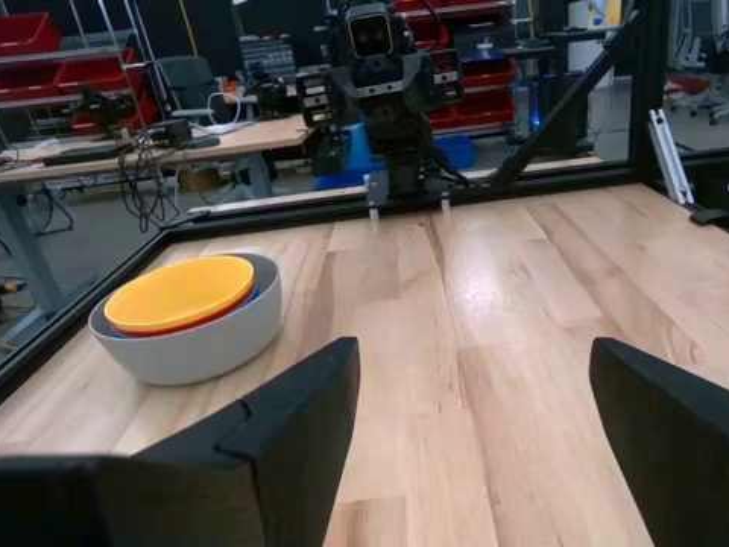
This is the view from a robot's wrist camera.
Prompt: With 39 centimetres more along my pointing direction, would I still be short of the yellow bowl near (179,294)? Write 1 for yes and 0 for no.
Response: 0

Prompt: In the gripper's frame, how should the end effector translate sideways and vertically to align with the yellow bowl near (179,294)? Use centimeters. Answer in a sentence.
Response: It's 23.7 centimetres to the left and 10.6 centimetres down in the gripper's frame.

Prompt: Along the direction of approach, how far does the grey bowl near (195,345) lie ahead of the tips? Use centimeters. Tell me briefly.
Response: Something like 25.0 centimetres.

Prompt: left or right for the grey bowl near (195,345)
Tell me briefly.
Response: The grey bowl near (195,345)? left.

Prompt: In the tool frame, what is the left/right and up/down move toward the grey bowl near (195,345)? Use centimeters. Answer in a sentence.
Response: The sideways and vertical offset from the gripper's axis to the grey bowl near (195,345) is 20.1 centimetres to the left and 12.7 centimetres down.

